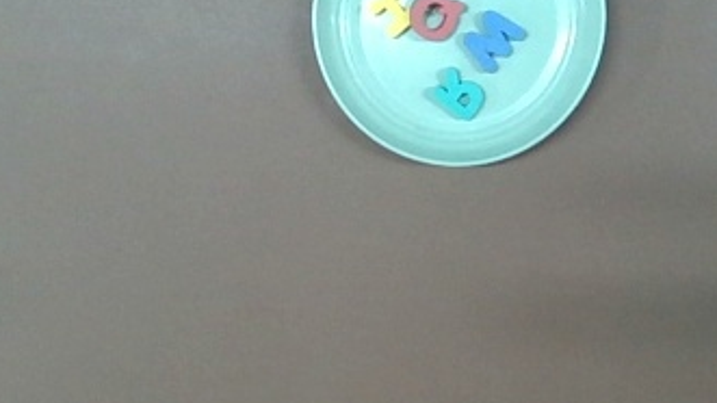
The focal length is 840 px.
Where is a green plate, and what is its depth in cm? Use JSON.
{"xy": [455, 79], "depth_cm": 59.4}
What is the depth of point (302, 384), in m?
0.644
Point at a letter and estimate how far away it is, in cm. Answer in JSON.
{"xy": [484, 46], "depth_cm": 58.7}
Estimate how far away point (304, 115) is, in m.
0.611
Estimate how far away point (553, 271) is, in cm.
62.1
